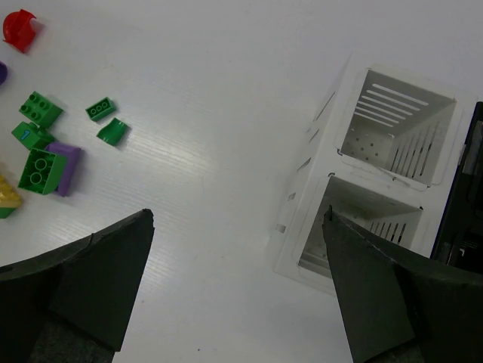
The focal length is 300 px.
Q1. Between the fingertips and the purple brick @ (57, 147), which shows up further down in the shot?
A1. the fingertips

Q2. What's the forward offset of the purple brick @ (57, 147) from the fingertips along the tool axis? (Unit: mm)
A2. 170 millimeters

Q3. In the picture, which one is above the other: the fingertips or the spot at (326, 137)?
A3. the spot at (326, 137)

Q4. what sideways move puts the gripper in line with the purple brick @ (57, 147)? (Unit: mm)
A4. left 222 millimeters

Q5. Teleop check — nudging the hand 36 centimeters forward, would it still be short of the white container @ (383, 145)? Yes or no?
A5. no

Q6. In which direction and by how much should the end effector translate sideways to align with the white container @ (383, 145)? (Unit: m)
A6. right 0.159 meters

